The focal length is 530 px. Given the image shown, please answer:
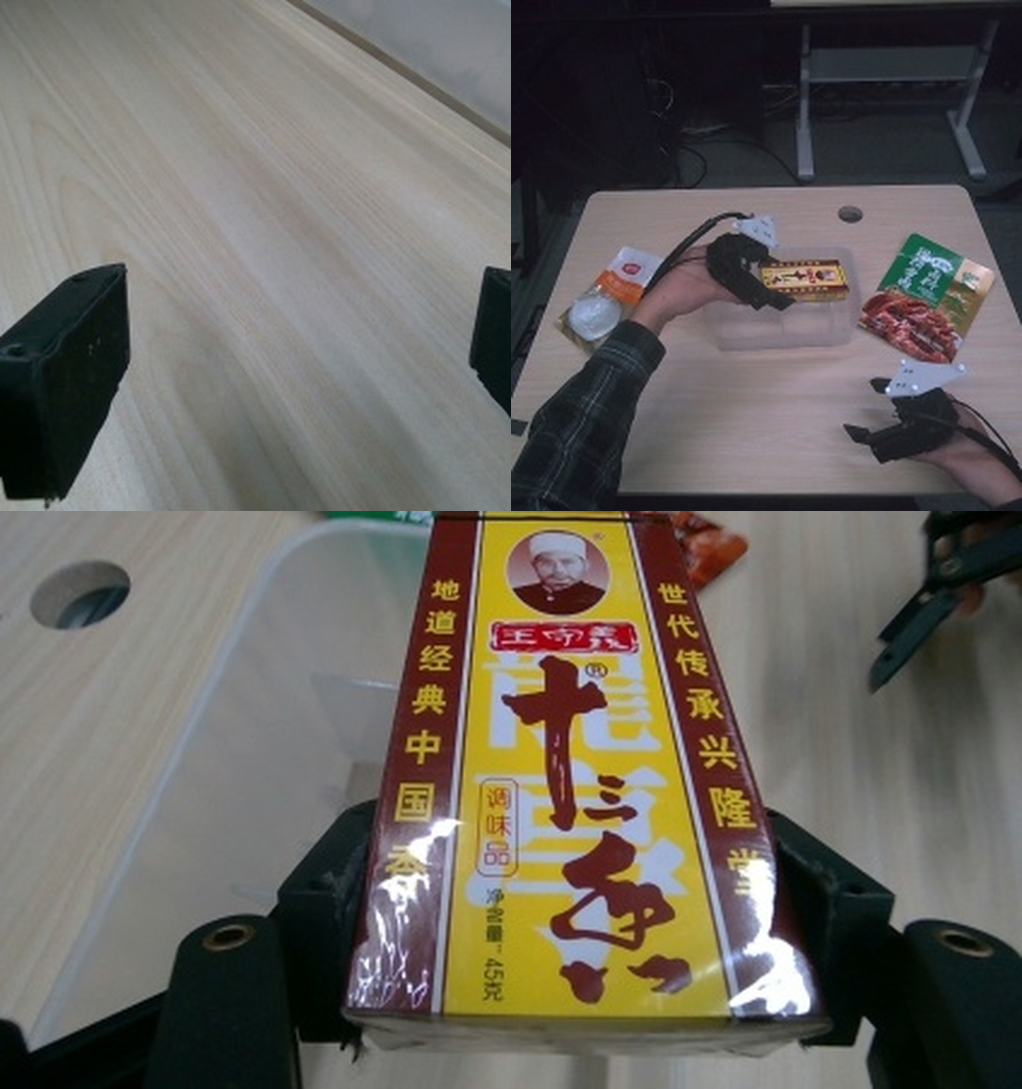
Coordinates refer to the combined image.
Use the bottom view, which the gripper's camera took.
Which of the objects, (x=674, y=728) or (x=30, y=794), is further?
(x=30, y=794)

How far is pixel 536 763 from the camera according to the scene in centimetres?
7.8

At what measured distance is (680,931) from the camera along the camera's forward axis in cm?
6.5

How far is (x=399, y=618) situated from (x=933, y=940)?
19.2 cm

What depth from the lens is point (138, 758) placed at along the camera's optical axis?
23.9 cm

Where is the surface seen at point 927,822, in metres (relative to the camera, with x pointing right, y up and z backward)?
(0.187, -0.010, -0.234)

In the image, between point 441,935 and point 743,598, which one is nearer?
point 441,935

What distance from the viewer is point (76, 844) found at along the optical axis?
221 millimetres

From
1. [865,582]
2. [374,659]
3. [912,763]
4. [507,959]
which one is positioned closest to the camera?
[507,959]

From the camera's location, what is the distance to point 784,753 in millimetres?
247

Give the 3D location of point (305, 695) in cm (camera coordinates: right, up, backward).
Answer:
(-7.5, 3.9, -19.1)

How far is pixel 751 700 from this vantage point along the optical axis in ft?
0.850

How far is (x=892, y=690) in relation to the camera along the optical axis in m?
0.264

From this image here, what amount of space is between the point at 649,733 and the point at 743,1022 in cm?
4.2

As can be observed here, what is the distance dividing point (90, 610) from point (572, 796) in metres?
0.344

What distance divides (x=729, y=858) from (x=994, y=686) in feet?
0.987

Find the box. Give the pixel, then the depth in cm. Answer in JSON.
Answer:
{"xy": [567, 789], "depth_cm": 7.6}

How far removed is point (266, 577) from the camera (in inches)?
6.52
